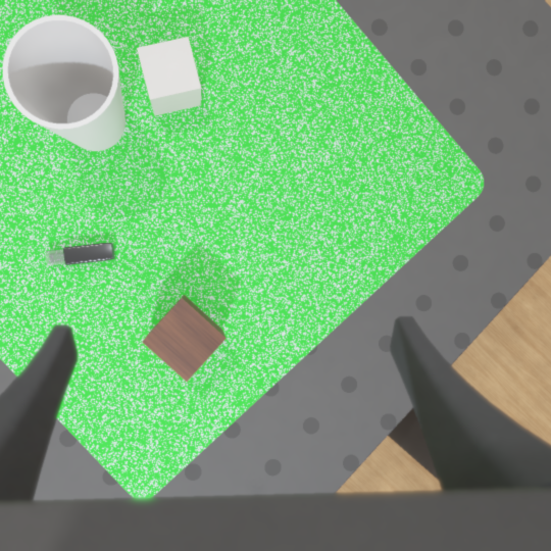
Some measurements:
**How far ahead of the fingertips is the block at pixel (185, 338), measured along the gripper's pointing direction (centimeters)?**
Approx. 18.7 cm.

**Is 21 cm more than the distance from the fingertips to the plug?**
Nope.

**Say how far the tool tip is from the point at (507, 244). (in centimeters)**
About 40.0 cm from the point at (507, 244).

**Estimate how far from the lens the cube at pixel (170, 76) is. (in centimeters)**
The depth is 37.7 cm.

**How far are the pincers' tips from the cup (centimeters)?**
Around 32.7 cm, I'd say.

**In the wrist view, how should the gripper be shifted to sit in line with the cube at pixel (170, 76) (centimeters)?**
4.4 cm left and 1.5 cm up, then it's aligned.

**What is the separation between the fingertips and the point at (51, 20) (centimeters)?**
The gap is 27.8 cm.

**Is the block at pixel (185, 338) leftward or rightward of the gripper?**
I'm going with left.

